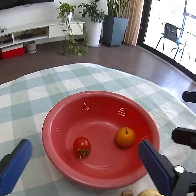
- The tomato at (82, 145) width in cm? Roughly is fine.
- approximately 3 centimetres
